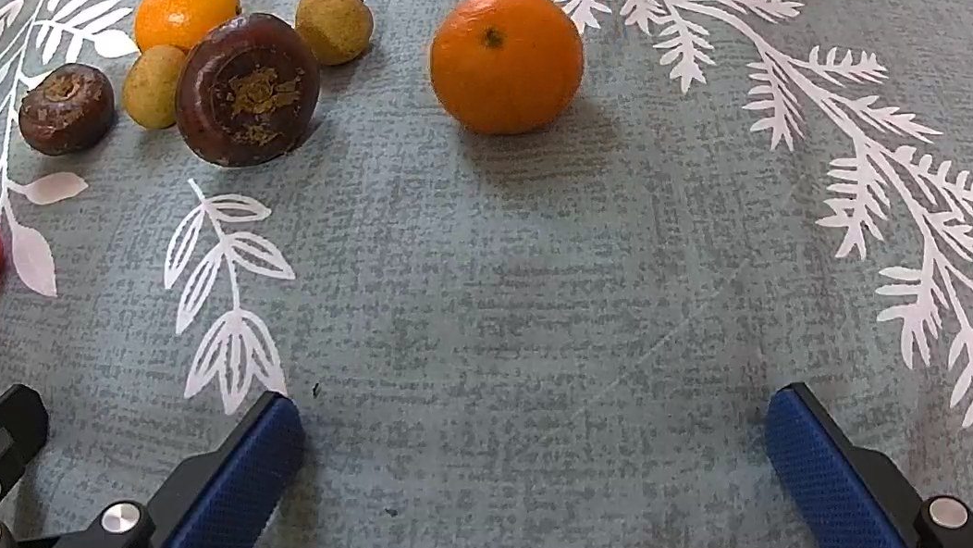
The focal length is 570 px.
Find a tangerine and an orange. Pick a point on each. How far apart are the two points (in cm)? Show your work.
Tangerine: at (186, 7), depth ≈ 16.1 cm
Orange: at (504, 54), depth ≈ 13.6 cm
Offset across the image ≈ 11.9 cm
Depth offset = 16.1 - 13.6 = 2.5 cm
Total distance = sqrt(offset across the image^2 + depth offset^2) = sqrt(11.9^2 + 2.5^2) = 12.2 cm
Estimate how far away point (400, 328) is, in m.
0.12
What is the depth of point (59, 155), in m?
0.16
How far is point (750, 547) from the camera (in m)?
0.09
